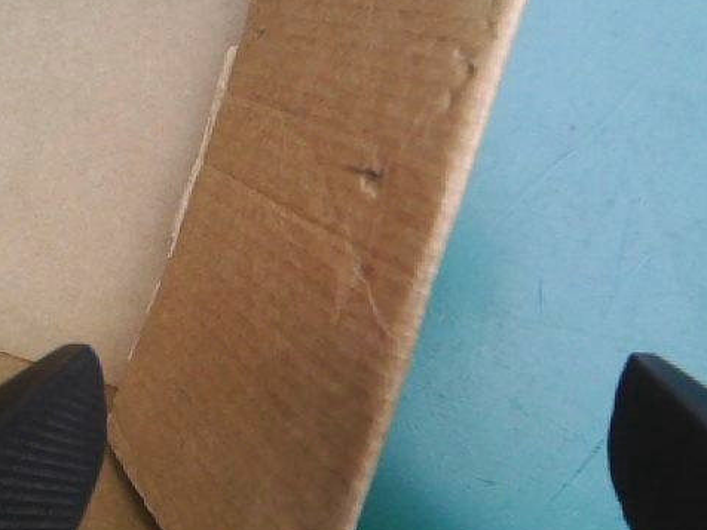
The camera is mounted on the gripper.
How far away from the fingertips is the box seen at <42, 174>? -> I'd put it at 15.8 cm.
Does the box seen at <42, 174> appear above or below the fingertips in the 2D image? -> The box seen at <42, 174> appears above the fingertips in the 2D image.
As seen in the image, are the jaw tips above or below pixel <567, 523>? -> The jaw tips appear above pixel <567, 523> in the image.
